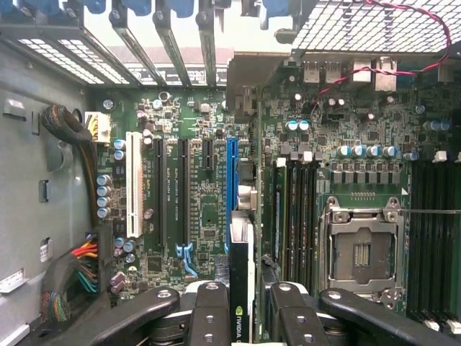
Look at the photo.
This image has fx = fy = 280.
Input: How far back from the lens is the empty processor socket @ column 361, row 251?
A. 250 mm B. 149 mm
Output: A.
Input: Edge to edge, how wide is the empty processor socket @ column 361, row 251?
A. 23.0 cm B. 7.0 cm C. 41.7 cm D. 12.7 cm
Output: B.
